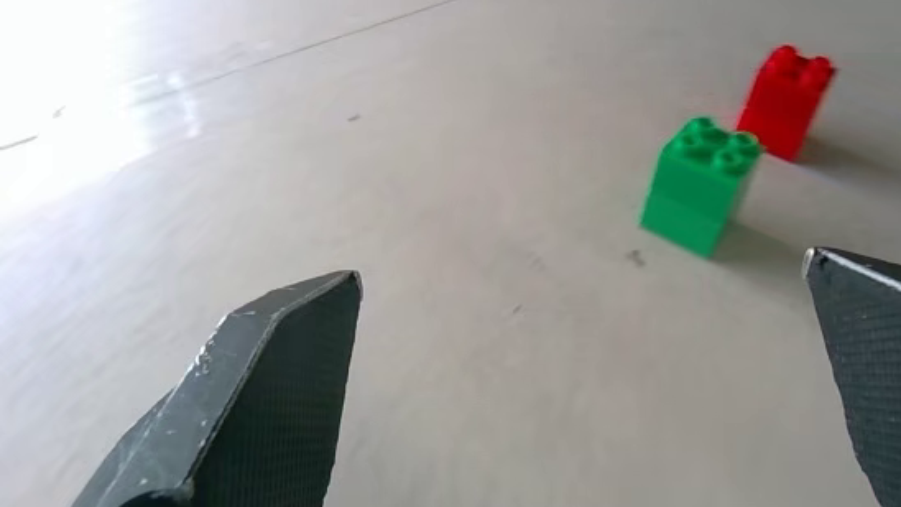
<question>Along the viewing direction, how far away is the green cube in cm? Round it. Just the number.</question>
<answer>23</answer>
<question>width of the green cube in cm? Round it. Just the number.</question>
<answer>3</answer>
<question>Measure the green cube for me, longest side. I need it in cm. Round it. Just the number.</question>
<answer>4</answer>
